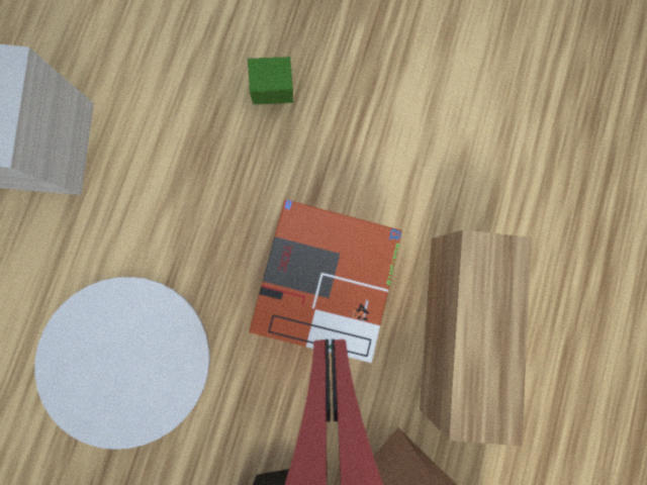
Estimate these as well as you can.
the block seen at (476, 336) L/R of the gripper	right
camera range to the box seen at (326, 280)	21 cm
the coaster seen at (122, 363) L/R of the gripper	left
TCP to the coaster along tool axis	7 cm
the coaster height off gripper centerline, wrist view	7 cm down
